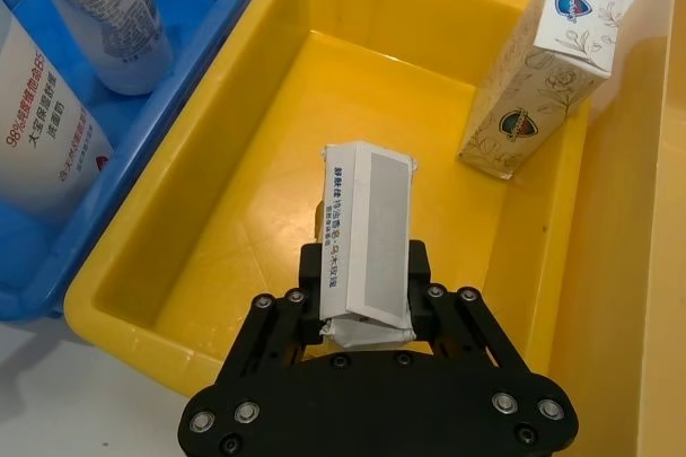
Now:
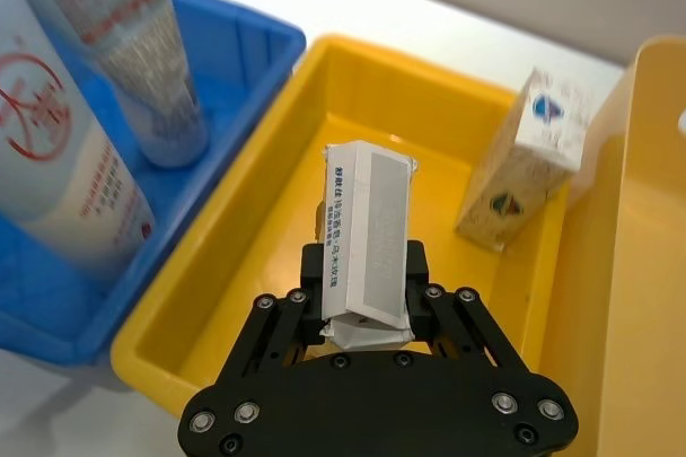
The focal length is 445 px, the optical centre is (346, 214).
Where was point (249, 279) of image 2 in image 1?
[231, 219]
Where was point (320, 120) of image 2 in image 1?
[304, 36]
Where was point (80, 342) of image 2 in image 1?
[27, 294]
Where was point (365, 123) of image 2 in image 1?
[354, 39]
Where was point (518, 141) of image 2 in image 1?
[536, 46]
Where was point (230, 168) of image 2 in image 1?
[197, 87]
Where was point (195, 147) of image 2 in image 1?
[159, 69]
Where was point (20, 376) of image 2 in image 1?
out of view
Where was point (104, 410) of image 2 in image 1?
[75, 364]
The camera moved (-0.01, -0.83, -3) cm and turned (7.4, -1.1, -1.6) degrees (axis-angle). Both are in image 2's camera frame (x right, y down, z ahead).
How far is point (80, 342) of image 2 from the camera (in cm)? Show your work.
Match in image 1: (27, 294)
Lens distortion: small
Without the rotation = (27, 294) rotated by (-7.4, 1.1, 1.6) degrees = (27, 344)
Parallax in x = 27 − 80 = -53 px
Pixels from centre = 27 − 346 = -319 px
Depth = (focal length × move right − pixels from centre × move ahead) / parallax = (445 × (-0.01) − (-319) × (-3)) / (-53) = (-4.45 − 957) / (-53) = -961.45 / (-53) = 18.1 cm
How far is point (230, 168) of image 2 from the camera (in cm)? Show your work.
Match in image 1: (197, 87)
Lens distortion: small
Without the rotation = (197, 87) rotated by (-7.4, 1.1, 1.6) degrees = (213, 144)
Parallax in y = 144 − 168 = -24 px
Pixels from centre = 144 − 214 = -70 px
Depth = (focal length × move down − pixels from centre × move ahead) / parallax = (445 × (-0.83) − (-70) × (-3)) / (-24) = (-369.35 − 210) / (-24) = -579.35 / (-24) = 24.1 cm
